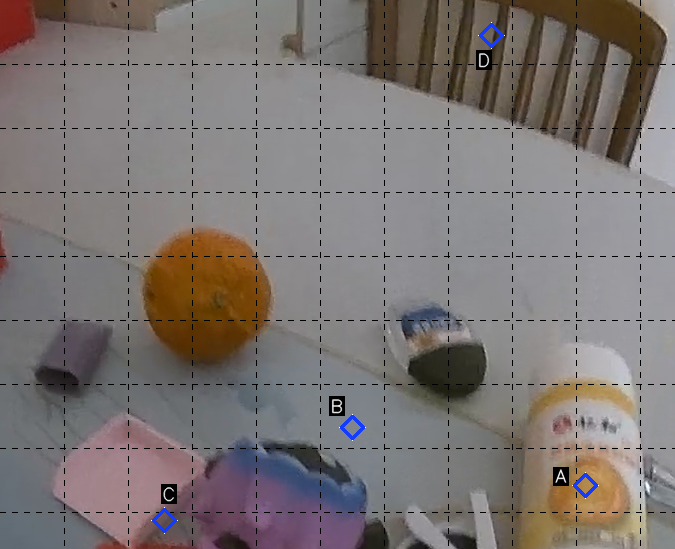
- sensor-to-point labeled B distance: 29 centimeters
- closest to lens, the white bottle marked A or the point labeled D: The white bottle marked A
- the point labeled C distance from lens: 24 centimeters
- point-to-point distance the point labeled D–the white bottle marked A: 99 centimeters
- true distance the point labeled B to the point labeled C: 8 centimeters
